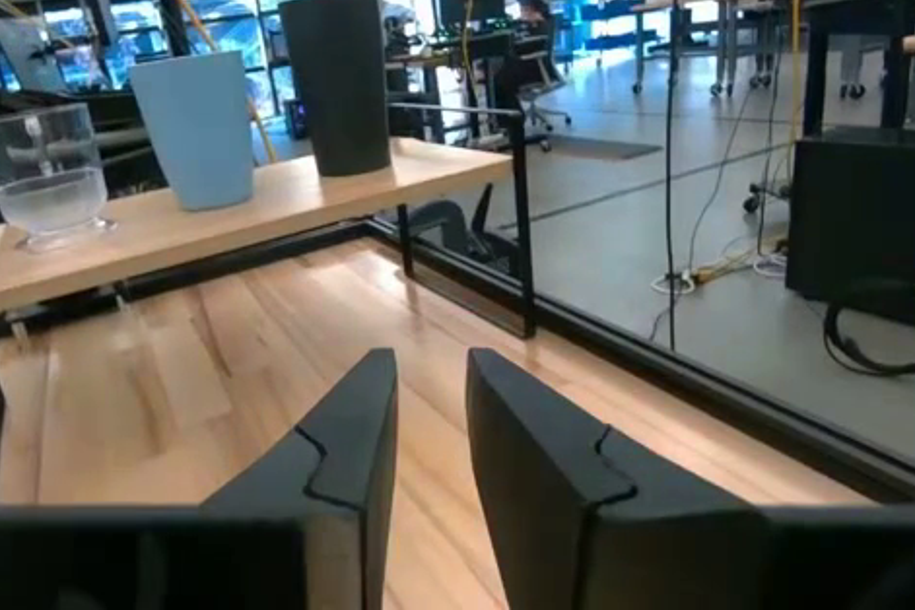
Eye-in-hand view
Which way, left or right, should you tell someone standing behind the camera and facing the same way to turn so the blue cup seen at [187, 86] is straight ahead? -> left
If you faced the camera, which of your ears, left or right, would be farther from the blue cup seen at [187, 86]? -> left
